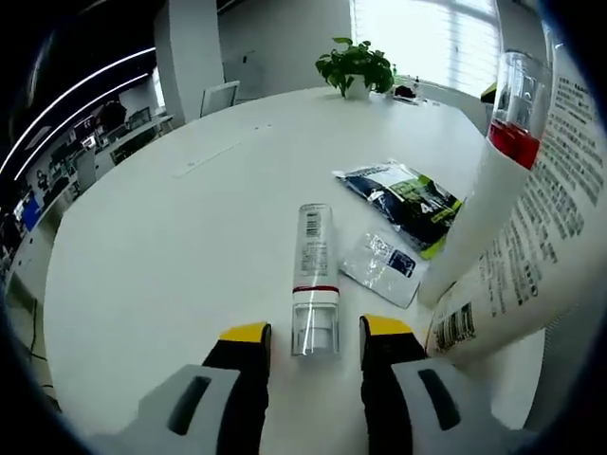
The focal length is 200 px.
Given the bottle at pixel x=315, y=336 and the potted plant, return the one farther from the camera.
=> Probably the potted plant.
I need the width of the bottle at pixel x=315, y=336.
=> Best guess: 2.6 cm.
